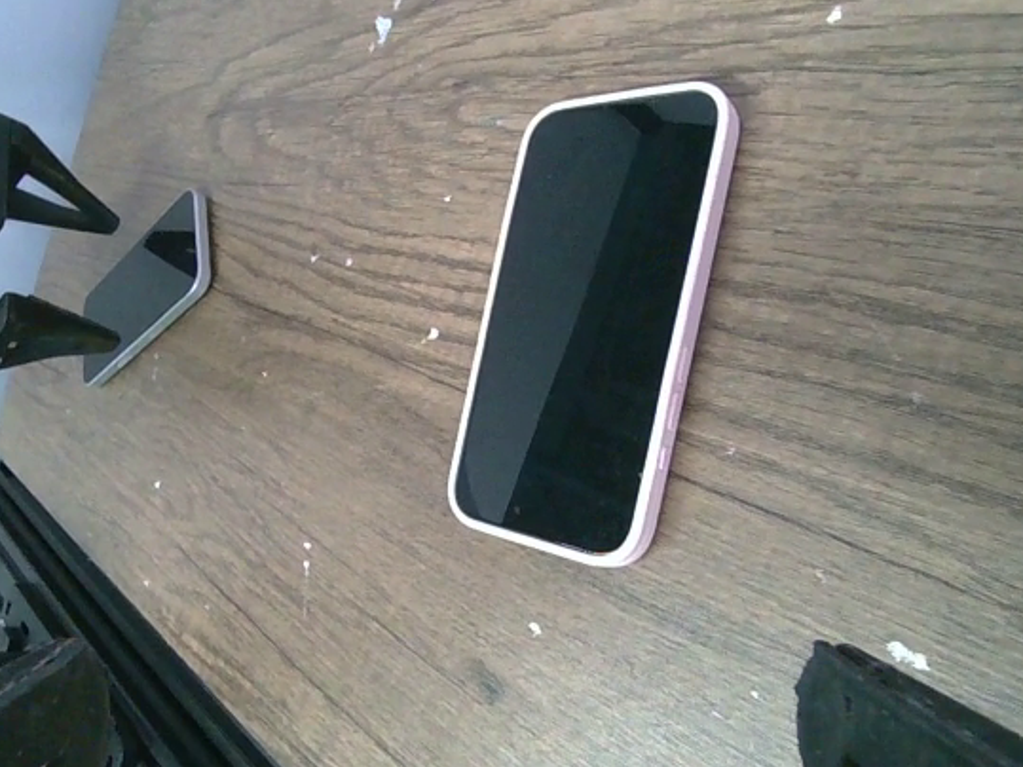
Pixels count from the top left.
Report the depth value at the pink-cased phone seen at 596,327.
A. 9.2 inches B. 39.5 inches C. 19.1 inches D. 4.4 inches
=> A
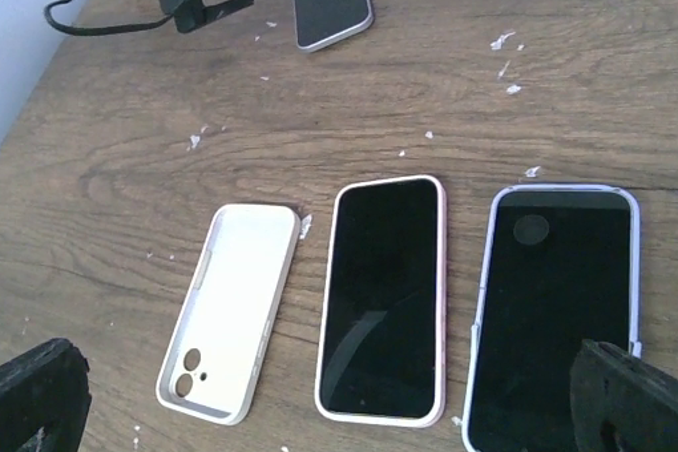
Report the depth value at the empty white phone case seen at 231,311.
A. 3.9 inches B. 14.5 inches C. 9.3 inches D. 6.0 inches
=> B
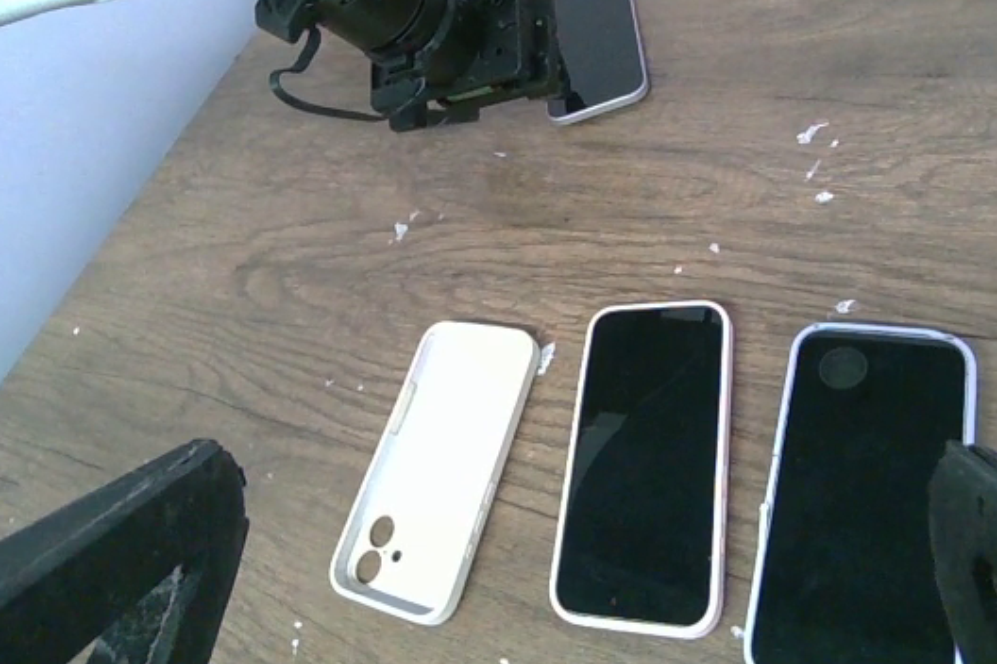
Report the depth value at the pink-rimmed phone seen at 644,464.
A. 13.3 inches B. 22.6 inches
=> A
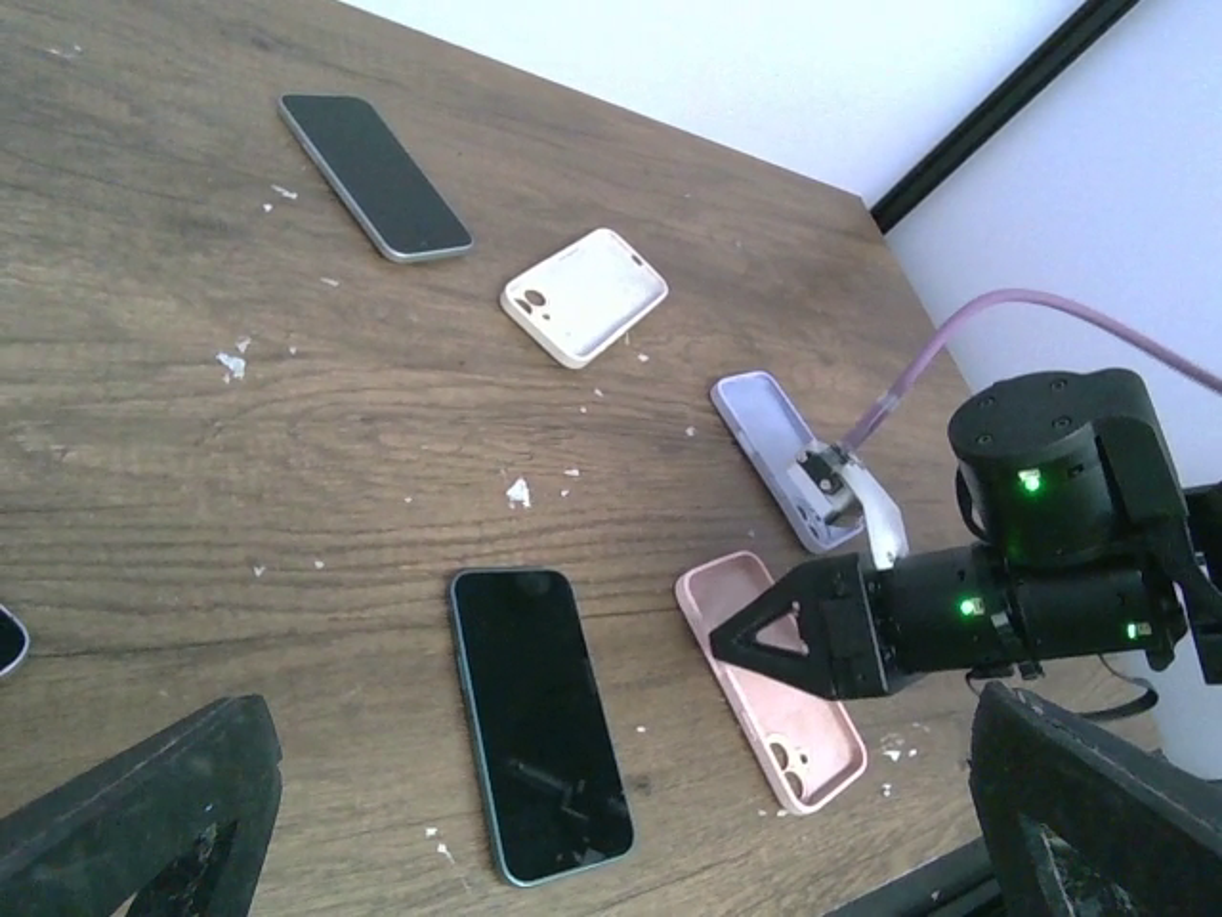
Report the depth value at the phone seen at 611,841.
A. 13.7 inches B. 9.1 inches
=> A
